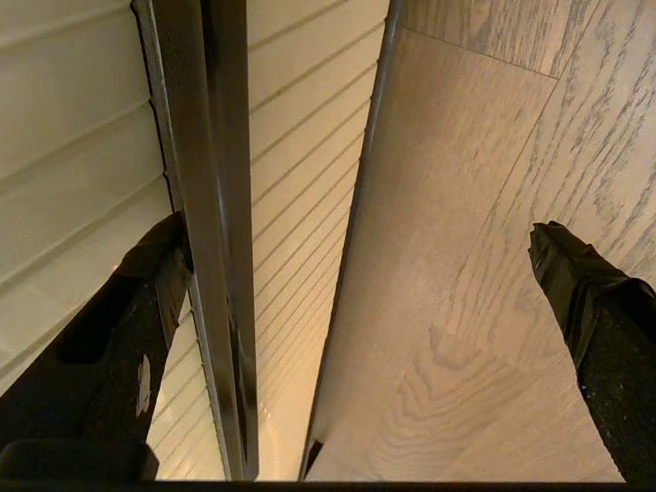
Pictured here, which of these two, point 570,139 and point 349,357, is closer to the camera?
point 570,139

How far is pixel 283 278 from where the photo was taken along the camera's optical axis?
25.2 cm

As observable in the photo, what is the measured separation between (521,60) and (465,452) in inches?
21.50

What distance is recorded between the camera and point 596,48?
0.270 metres

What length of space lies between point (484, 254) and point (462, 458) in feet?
1.293

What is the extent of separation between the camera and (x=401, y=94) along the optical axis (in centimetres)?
34.8

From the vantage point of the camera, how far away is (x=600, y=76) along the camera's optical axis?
277 mm

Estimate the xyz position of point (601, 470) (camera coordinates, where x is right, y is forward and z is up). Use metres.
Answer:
(0.319, 0.514, -0.262)

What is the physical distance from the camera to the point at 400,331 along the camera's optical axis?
0.534 meters

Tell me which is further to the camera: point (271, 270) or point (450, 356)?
point (450, 356)

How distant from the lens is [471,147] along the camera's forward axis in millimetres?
347

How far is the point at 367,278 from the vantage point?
0.502m

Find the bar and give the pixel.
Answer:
(210, 171)

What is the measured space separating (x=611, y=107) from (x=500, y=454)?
484mm

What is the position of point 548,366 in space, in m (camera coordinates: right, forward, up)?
(0.225, 0.454, -0.123)

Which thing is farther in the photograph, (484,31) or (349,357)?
(349,357)

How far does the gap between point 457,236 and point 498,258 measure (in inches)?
1.61

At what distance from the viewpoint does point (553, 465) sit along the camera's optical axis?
55.6cm
